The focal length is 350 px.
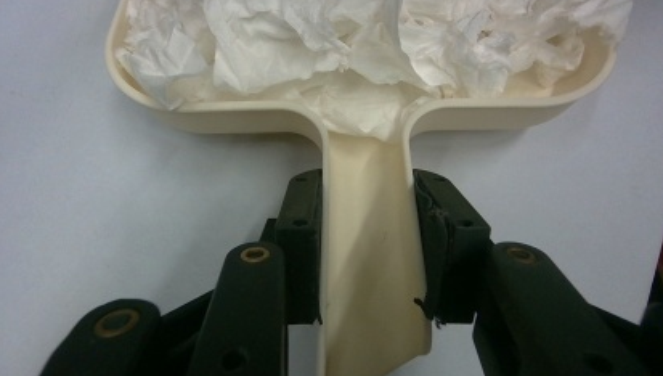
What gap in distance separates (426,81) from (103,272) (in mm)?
127

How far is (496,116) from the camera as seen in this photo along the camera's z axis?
0.336ft

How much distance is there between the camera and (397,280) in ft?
0.288

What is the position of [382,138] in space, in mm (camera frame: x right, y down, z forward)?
(15, -14, 101)

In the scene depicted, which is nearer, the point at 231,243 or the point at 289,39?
the point at 289,39

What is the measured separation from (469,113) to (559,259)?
71 millimetres

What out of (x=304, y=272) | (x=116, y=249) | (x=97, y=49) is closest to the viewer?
(x=304, y=272)

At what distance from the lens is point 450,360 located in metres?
0.115

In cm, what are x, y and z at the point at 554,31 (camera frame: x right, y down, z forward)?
(6.9, -4.8, 10.7)

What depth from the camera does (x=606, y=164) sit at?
137mm

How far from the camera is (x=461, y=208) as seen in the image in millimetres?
78

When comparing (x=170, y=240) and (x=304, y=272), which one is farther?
(x=170, y=240)

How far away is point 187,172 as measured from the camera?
13.5 centimetres

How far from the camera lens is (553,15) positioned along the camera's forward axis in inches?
4.08

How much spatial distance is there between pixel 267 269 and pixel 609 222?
0.443 ft

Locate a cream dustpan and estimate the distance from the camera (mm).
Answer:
(235, 119), 101 mm

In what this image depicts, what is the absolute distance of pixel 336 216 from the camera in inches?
3.84

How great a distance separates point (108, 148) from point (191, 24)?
0.066 metres
